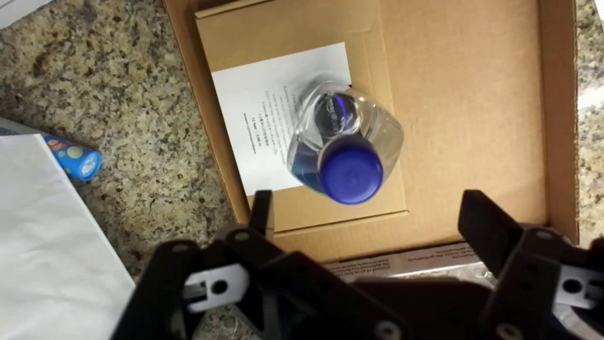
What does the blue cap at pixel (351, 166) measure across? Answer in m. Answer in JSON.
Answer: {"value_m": 0.031}
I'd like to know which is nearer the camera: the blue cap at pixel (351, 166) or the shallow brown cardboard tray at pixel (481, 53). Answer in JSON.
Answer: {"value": "blue cap"}
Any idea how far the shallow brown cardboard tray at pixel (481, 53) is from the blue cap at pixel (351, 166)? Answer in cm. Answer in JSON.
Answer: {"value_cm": 24.1}
